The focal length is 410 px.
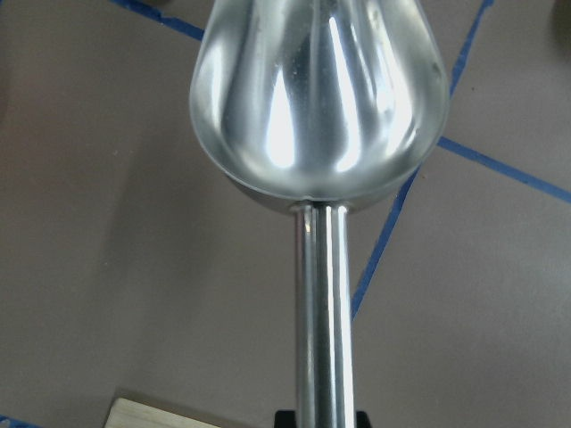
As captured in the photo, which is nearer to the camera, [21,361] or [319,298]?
[319,298]

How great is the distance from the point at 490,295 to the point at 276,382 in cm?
23.2

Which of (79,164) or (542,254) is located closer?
(79,164)

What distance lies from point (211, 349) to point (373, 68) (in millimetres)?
330

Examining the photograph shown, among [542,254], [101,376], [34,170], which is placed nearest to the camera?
[34,170]

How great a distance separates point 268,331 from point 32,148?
0.883 ft

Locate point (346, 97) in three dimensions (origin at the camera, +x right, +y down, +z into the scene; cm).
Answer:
(2.0, -3.8, 13.4)

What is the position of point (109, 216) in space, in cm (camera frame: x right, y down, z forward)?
(-16.0, 0.3, 37.2)

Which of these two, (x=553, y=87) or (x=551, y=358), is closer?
(x=553, y=87)

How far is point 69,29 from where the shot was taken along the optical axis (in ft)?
1.147

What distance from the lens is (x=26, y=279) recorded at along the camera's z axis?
0.371 m

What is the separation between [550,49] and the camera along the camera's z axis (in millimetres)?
392

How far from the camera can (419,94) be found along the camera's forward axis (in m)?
0.145

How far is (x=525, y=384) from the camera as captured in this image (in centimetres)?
43.3

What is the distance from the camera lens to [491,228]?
40.8cm

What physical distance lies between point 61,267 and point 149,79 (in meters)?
0.186

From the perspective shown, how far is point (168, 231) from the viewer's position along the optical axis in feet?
1.242

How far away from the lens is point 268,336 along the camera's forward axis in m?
0.399

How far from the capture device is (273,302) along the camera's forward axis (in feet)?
1.299

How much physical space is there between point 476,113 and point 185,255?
306mm

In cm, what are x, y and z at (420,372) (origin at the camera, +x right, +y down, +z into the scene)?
(13.6, 16.2, 41.9)

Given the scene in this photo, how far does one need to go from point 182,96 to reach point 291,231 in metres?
0.157

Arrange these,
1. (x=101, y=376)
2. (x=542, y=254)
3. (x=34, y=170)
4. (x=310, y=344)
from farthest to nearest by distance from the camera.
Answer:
(x=542, y=254)
(x=101, y=376)
(x=34, y=170)
(x=310, y=344)
